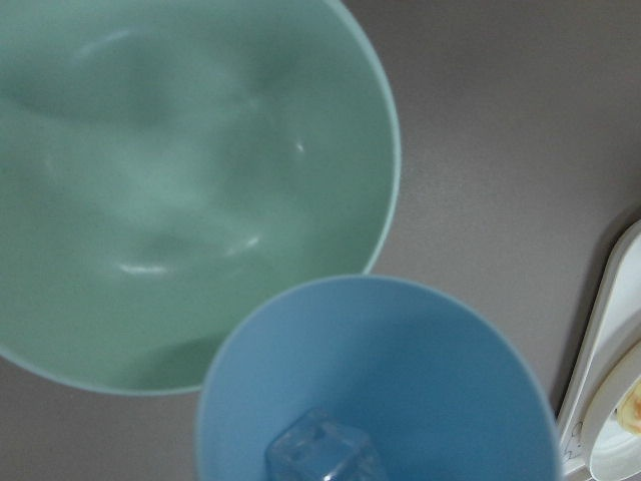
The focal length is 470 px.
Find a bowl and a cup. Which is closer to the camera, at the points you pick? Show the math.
Bowl: pixel (151, 200), depth ≈ 19.1 cm
Cup: pixel (401, 362), depth ≈ 14.8 cm
Compare the depths: 14.8 < 19.1
Closer to the camera: cup
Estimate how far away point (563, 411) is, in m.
0.39
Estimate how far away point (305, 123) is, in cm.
18.8
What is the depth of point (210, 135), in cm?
18.9
